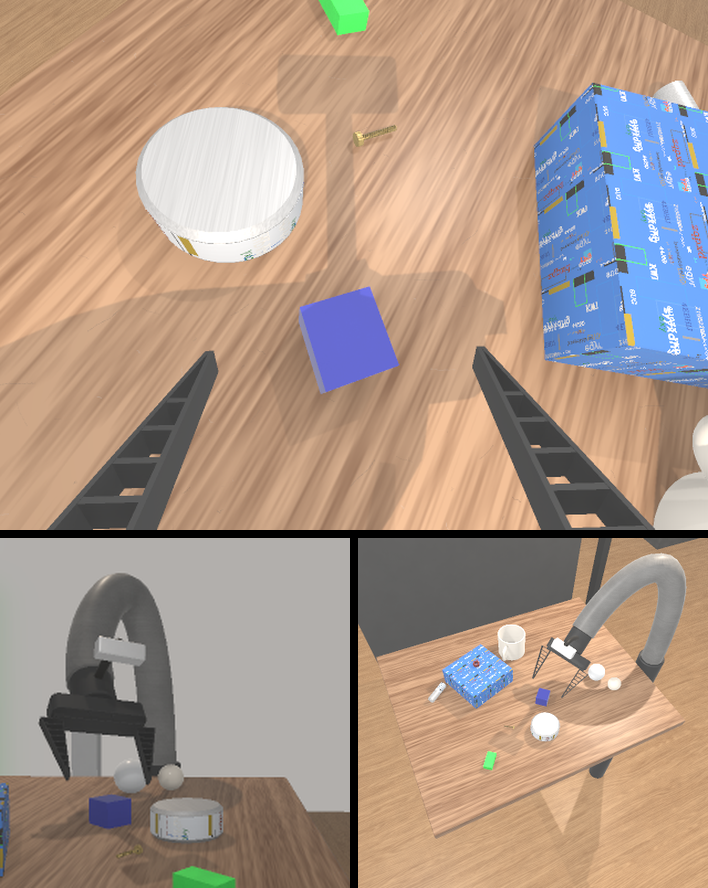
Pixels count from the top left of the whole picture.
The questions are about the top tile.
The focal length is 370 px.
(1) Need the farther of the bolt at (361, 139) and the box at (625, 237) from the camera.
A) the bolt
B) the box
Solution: A)
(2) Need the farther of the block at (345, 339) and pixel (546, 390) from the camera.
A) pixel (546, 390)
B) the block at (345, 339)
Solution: A)
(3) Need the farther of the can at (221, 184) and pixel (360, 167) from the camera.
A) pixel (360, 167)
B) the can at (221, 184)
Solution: A)
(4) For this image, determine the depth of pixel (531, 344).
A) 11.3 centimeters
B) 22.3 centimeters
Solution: B)
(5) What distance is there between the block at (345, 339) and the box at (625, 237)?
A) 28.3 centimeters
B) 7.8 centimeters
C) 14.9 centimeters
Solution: C)
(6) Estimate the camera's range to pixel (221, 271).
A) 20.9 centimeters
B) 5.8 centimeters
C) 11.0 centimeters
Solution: A)
